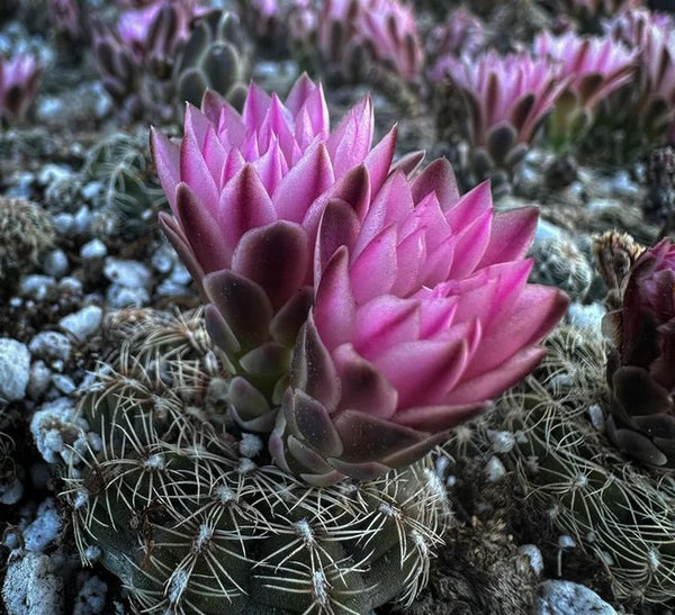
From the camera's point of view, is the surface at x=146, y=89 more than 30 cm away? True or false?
False.

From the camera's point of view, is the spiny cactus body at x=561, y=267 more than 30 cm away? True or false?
False.

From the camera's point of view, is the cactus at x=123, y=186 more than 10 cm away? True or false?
True.

